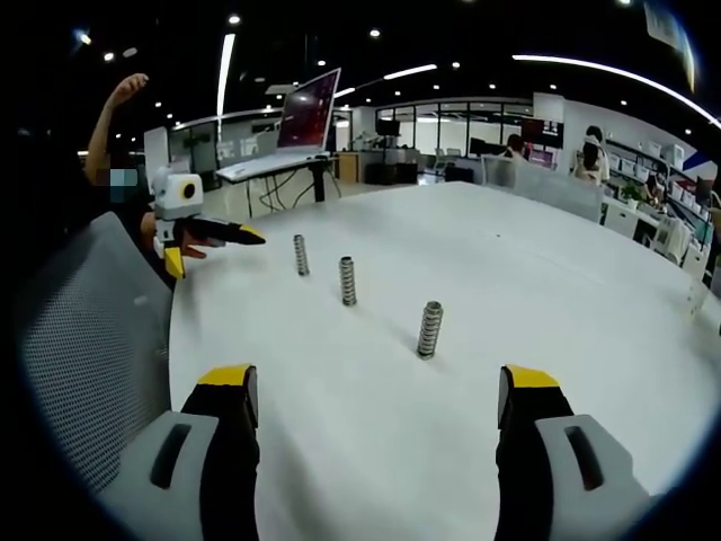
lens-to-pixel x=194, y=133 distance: 3.65 m
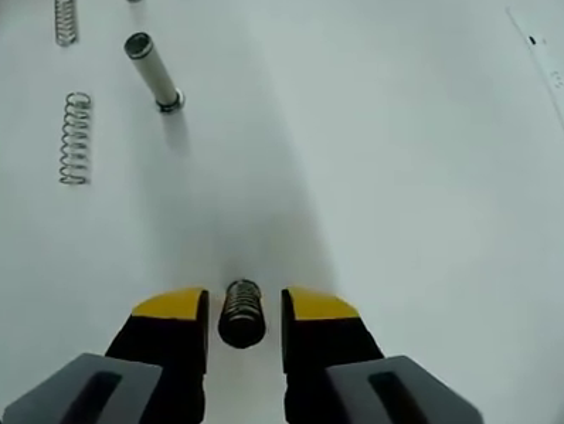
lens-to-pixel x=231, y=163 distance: 0.15 m
